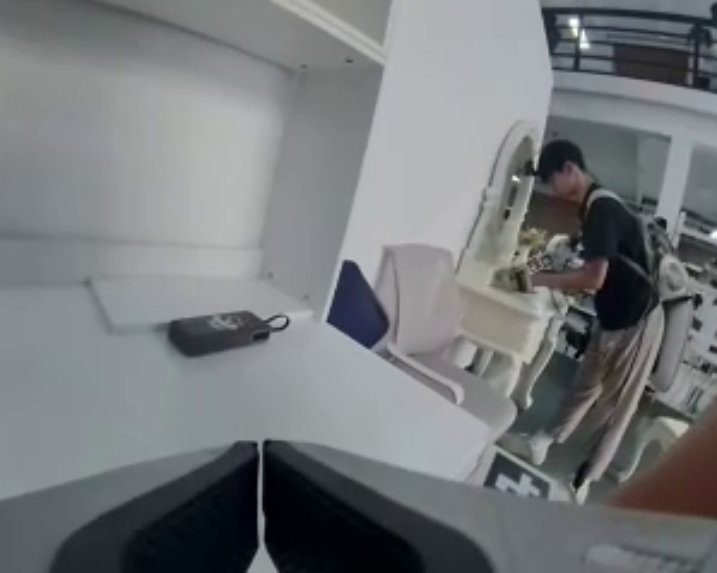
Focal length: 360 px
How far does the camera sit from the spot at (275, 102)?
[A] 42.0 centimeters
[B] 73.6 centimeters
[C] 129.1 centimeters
B
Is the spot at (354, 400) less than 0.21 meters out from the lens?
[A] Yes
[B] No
B
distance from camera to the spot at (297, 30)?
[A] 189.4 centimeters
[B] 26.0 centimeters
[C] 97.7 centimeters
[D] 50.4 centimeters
D
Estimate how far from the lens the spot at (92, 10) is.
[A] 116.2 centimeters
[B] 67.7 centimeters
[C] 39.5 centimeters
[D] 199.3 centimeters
C
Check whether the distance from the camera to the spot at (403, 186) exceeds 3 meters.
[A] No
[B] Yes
A
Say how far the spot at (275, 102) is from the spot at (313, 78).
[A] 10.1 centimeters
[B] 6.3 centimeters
A
